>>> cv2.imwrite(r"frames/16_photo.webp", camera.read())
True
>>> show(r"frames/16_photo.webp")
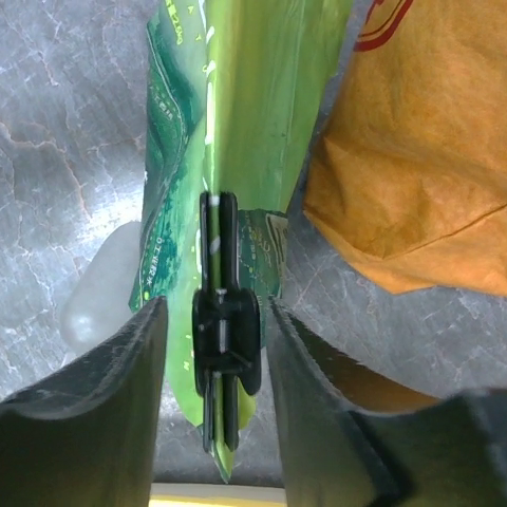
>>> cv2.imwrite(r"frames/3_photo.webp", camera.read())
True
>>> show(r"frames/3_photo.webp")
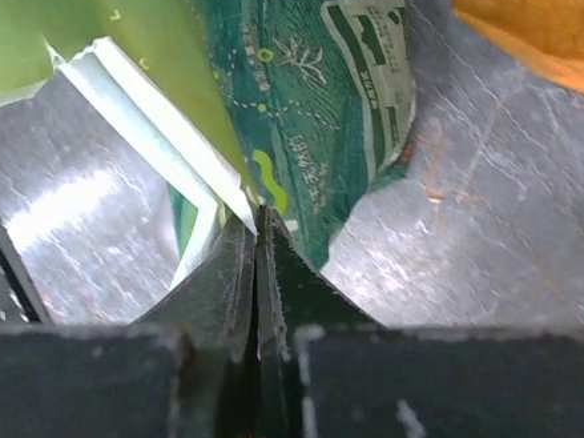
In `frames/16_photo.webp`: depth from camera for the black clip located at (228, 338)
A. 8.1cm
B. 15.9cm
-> B
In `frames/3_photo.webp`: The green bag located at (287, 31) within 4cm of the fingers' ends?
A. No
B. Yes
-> A
